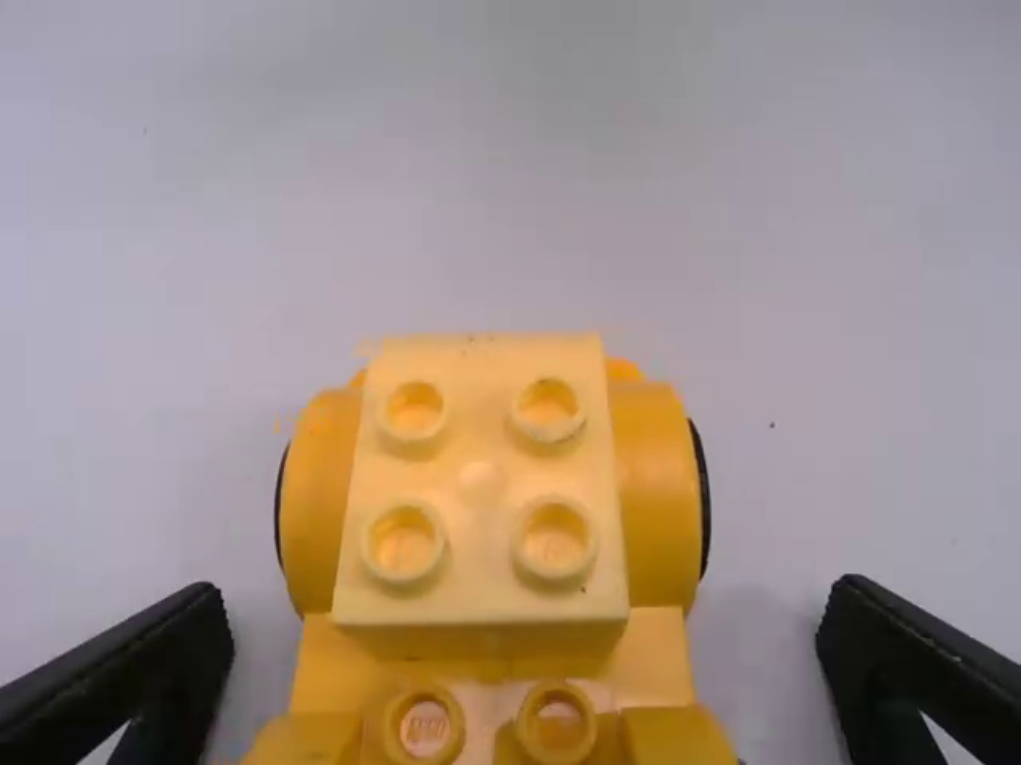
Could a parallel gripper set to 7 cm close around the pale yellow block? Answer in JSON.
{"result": true}
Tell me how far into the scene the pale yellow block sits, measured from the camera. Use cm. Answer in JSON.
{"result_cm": 6.7}
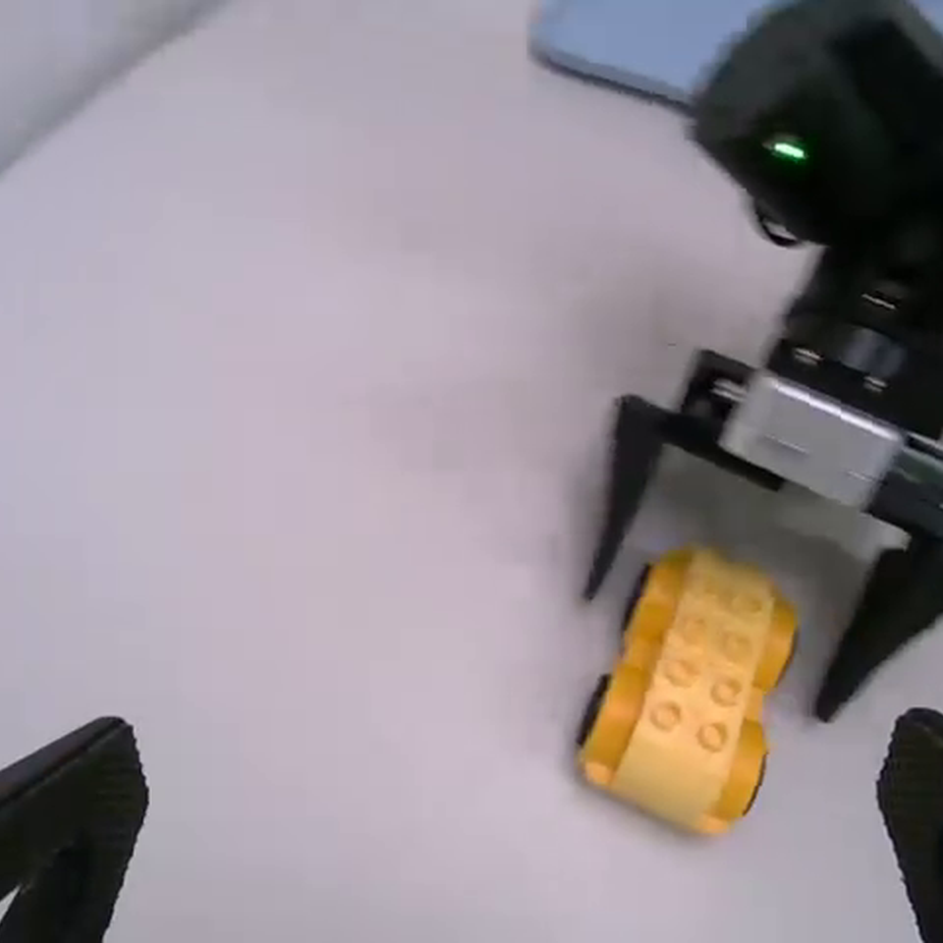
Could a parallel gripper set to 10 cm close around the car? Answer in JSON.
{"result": true}
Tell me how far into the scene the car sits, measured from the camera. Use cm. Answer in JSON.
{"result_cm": 25.4}
